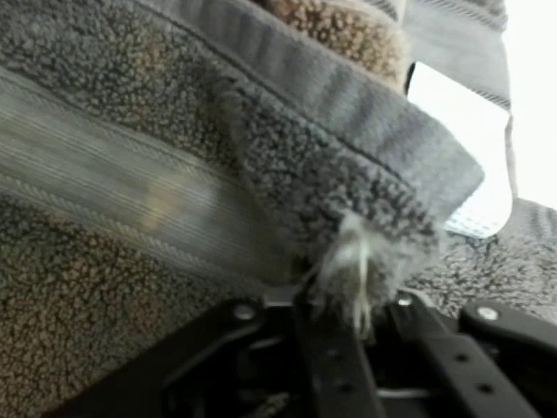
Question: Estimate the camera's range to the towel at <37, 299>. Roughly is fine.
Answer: 15 centimeters

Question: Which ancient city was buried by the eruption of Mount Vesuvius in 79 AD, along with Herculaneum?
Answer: Pompeii

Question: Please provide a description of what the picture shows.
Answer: The picture shows a close view of a black gripper at a raised fold of grey towel with frayed pale threads, with a brown fabric and a pale, flat object behind it.

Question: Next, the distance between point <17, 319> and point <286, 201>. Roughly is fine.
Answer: 9 centimeters

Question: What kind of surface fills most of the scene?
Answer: Grey, textured towel fabric

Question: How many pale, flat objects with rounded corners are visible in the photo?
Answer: There is one pale, flat object with rounded corners.

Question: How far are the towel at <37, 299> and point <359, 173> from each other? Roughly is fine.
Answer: 10 centimeters

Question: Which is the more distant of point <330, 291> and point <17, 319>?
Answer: point <17, 319>

